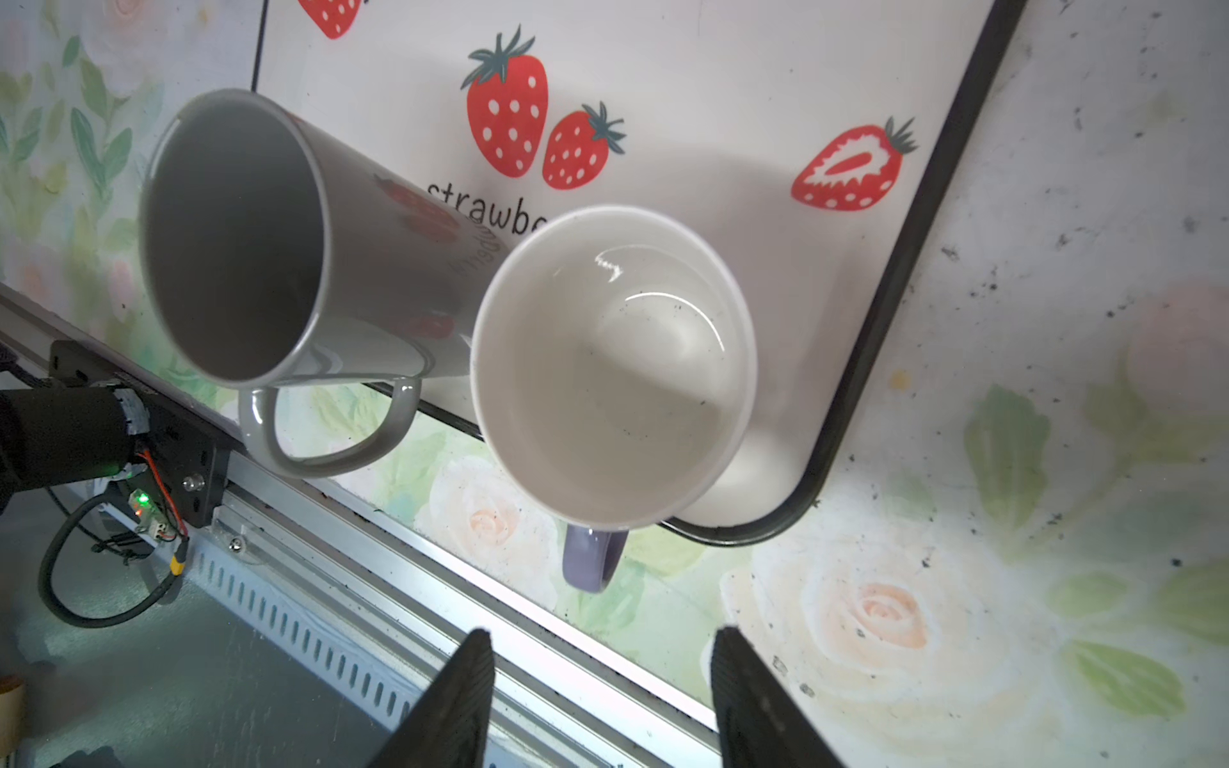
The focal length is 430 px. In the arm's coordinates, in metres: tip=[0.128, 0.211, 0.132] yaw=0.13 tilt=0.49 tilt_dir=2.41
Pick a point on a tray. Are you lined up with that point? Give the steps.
Tray: pixel (778, 102)
Spot straight below the gripper: (680, 491)
Error right in the picture ≈ 0.039 m
Error up in the picture ≈ 0.160 m
Picture right, in the arm's axes = (cos(yaw), sin(yaw)) = (cos(0.13), sin(0.13)) = (0.992, 0.130)
Picture up, in the arm's axes = (-sin(yaw), cos(yaw)) = (-0.130, 0.992)
Move = error right · picture right + error up · picture up = 0.039 · (0.992, 0.130) + 0.160 · (-0.130, 0.992) = (0.018, 0.164) m
Target = tip + move = (0.128, 0.211) + (0.018, 0.164) = (0.146, 0.375) m
Length of the move = √(0.018² + 0.164²) = 0.165 m
Lined up (within 0.02 m)? 0.165 ≥ 0.02, so no
